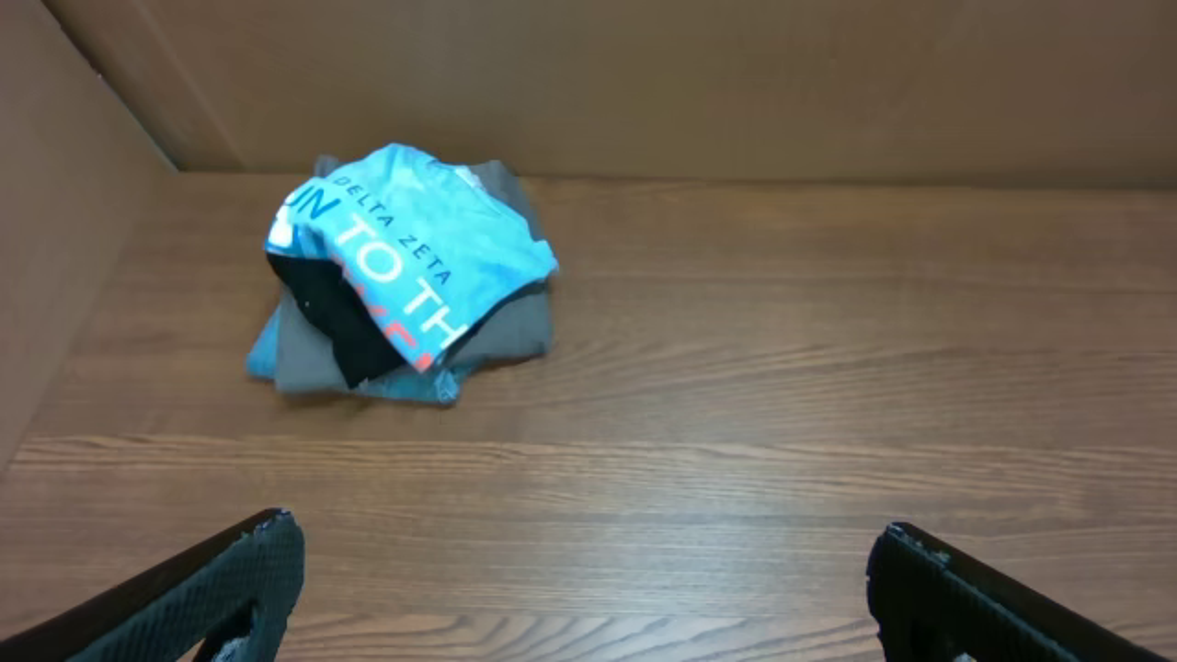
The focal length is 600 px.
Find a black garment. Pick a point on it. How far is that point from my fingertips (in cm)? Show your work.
Where the fingertips would meet: at (585, 543), depth ≈ 9.5 cm
Black garment: at (333, 309), depth ≈ 55.4 cm
Ahead = object depth - fingertip depth = 55.4 - 9.5 = 45.9 cm
Right of the fingertips ≈ -23.9 cm
Down from the fingertips ≈ -5.5 cm
Straight-line distance = √(ahead² + right² + down²) = √(45.9² + (-23.9)² + (-5.5)²) = 52.0 cm
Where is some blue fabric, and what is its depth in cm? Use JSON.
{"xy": [431, 387], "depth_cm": 59.7}
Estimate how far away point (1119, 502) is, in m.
0.59
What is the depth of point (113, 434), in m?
0.60
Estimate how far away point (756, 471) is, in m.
0.60
